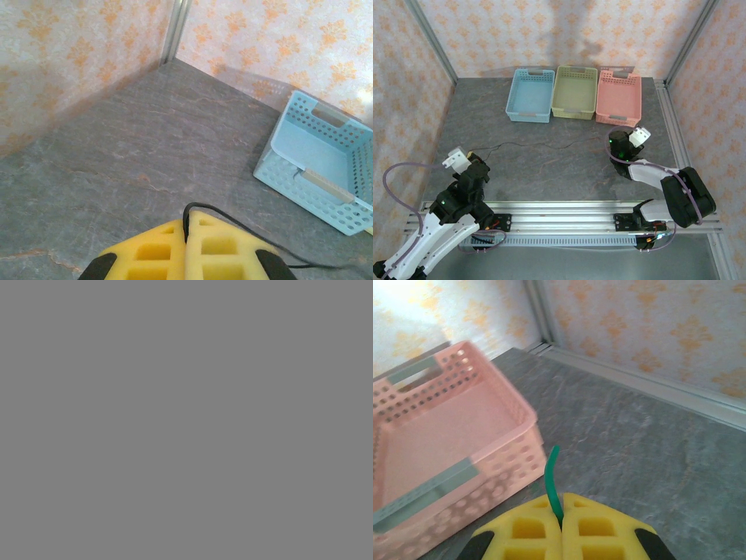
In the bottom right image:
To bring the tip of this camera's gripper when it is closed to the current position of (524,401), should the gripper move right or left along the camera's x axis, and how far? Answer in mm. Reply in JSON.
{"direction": "left", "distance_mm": 36}

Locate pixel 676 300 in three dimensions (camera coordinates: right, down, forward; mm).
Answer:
(157, -161, 309)

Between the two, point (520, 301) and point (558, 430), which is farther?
point (520, 301)

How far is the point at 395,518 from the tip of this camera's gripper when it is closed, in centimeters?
14.4

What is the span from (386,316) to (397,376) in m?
0.101

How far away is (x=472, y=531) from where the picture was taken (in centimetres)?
22.5

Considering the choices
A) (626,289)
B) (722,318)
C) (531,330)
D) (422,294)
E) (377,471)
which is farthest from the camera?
(531,330)

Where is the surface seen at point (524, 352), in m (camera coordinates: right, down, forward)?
(-0.083, -0.145, 0.504)

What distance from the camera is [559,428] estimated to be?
11.83 inches

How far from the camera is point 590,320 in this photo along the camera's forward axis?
0.454 meters

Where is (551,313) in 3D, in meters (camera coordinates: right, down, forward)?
(-0.025, -0.243, 0.525)

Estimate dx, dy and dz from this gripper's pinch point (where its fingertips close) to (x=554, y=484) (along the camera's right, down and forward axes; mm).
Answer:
(-8, 35, 148)

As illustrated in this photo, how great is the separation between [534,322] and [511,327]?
6.2 centimetres

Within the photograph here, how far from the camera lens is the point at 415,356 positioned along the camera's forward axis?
16.65 inches

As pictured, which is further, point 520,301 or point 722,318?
point 520,301

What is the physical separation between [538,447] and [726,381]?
29.0 centimetres

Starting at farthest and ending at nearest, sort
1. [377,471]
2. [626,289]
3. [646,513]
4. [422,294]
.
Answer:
[422,294], [626,289], [377,471], [646,513]

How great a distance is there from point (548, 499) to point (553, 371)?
13.64 inches

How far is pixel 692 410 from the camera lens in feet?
0.958

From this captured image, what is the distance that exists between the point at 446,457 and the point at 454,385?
0.164 meters

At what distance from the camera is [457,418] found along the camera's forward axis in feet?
1.220

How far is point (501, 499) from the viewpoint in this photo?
0.233m

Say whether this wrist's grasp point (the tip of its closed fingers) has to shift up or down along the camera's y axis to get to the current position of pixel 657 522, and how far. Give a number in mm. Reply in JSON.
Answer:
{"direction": "down", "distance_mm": 52}

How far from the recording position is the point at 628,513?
201 millimetres

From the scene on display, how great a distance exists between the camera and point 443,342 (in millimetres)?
444

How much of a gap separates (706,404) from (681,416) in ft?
0.189

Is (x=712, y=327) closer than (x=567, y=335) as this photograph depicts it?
Yes
